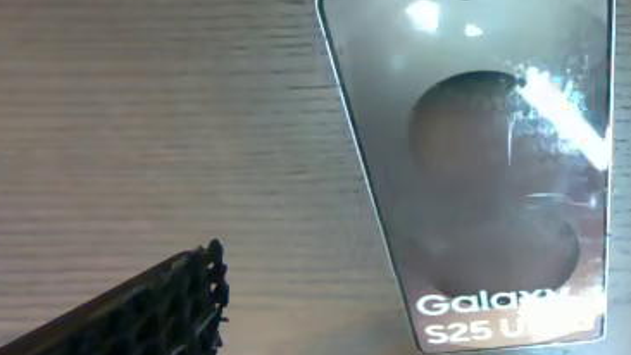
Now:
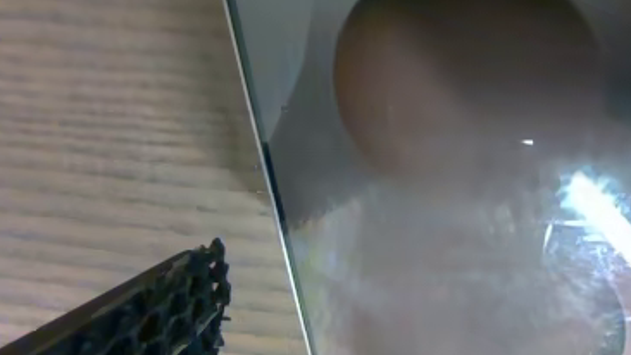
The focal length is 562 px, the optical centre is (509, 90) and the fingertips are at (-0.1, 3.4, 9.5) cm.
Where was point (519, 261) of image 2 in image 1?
[517, 215]
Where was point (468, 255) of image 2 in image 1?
[487, 215]
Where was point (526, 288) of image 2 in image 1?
[522, 229]
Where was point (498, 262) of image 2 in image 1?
[505, 217]
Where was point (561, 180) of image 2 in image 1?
[536, 174]
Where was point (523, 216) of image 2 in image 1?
[518, 192]
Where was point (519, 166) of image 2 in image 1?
[514, 167]
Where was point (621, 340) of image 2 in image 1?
[577, 251]
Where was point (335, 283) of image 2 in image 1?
[409, 237]
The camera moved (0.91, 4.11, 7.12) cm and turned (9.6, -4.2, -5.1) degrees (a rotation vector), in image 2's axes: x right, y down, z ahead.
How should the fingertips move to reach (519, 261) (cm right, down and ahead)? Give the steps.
Match in image 1: (517, 215)
Lens distortion: small
With the camera's turn undone = (517, 215) rotated by (-9.6, 4.2, 5.1) degrees = (544, 321)
Disparity in y = 321 - 261 = 60 px
Pixels from centre = 321 - 90 = 231 px
Depth = (focal length × move down - pixels from centre × move ahead) / disparity = (562 × 4.11 - 231 × 7.12) / 60 = (2309.82 - 1644.72) / 60 = 665.1 / 60 = 11.1 cm
Right of the camera = (x - centre x) × depth / focal length = (519 - 509) × 11.1 / 562 = 0.2 cm
Down from the camera = (y - centre y) × depth / focal length = (261 - 90) × 11.1 / 562 = 3.4 cm
From the fingertips = (right, down, depth) - fingertips = (0.2, 3.4, 11.1) - (-0.1, 3.4, 9.5) = (0.3, 0.0, 1.6) cm
Is that point where the fingertips would close? maybe
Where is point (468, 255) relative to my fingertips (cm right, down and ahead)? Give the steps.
Match in image 1: (487, 215)
Lens distortion: small
With the camera's turn undone = (487, 215) rotated by (-9.6, 4.2, 5.1) degrees = (512, 318)
Disparity in y = 318 - 255 = 63 px
Pixels from centre = 318 - 90 = 228 px
Depth = (focal length × move down - pixels from centre × move ahead) / disparity = (562 × 4.11 - 228 × 7.12) / 63 = (2309.82 - 1623.36) / 63 = 686.46 / 63 = 10.9 cm
Right of the camera = (x - centre x) × depth / focal length = (468 - 509) × 10.9 / 562 = -0.8 cm
Down from the camera = (y - centre y) × depth / focal length = (255 - 90) × 10.9 / 562 = 3.2 cm
From the fingertips = (right, down, depth) - fingertips = (-0.8, 3.2, 10.9) - (-0.1, 3.4, 9.5) = (-0.7, -0.2, 1.4) cm
Is that point where the fingertips would close? maybe
